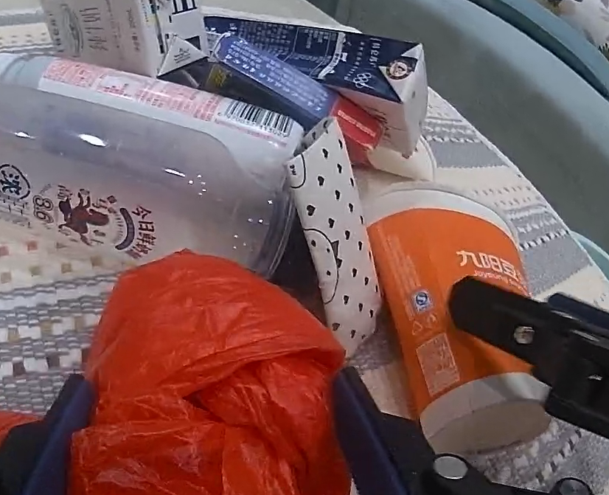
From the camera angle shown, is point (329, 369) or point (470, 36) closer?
point (329, 369)

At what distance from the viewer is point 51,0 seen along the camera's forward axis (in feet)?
0.66

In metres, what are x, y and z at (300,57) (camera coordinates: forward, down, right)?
(0.214, -0.094, 0.001)

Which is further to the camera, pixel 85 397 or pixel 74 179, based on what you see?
pixel 74 179

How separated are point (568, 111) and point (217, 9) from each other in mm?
712

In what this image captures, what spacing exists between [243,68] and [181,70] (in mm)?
35

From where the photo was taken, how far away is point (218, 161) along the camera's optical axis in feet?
0.53

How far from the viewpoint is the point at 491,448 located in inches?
6.67

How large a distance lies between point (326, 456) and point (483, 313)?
7.5 cm

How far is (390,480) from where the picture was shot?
77 mm

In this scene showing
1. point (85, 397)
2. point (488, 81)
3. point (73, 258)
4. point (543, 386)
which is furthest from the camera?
point (488, 81)

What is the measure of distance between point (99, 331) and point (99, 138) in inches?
2.84

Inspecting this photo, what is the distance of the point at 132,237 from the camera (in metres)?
0.16

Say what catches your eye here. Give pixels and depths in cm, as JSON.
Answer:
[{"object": "knotted orange plastic bag", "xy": [200, 443], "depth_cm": 8.7}]

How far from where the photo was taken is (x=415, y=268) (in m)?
0.19

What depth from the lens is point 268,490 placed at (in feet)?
0.29

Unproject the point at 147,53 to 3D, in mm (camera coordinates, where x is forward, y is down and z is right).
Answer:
(192, -93, -71)

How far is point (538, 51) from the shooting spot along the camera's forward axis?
3.208ft
